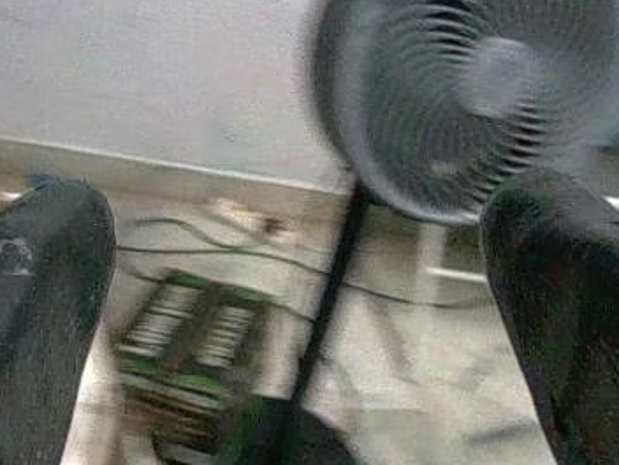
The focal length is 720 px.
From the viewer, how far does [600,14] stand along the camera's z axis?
0.572 metres

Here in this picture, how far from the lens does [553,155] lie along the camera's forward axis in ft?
2.028

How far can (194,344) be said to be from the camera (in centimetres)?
95.6

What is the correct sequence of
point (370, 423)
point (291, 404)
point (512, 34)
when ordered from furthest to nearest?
1. point (370, 423)
2. point (291, 404)
3. point (512, 34)

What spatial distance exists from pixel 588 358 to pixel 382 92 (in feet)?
1.587

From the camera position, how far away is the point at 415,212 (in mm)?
587

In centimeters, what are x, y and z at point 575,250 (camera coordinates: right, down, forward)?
(2.9, 0.2, 8.1)

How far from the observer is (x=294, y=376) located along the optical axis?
2.838 ft

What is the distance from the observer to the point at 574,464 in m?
0.081

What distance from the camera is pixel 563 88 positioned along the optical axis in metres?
0.595

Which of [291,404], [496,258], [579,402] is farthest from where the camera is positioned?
[291,404]

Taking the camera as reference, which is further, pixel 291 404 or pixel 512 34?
pixel 291 404

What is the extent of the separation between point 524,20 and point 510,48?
2.6 cm

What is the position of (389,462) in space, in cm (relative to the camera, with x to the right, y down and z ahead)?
(11.1, 32.6, 106.0)

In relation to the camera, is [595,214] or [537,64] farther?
[537,64]

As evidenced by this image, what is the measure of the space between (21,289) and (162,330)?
0.926 meters

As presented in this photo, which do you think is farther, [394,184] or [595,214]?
[394,184]

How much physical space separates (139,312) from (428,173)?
0.539 m

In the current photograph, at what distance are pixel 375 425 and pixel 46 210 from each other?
1.071m

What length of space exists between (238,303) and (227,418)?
17.1 cm

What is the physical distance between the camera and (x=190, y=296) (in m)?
1.025

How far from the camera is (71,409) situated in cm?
8.6

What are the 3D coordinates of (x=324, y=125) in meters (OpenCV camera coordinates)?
(0.011, -0.082, 0.551)
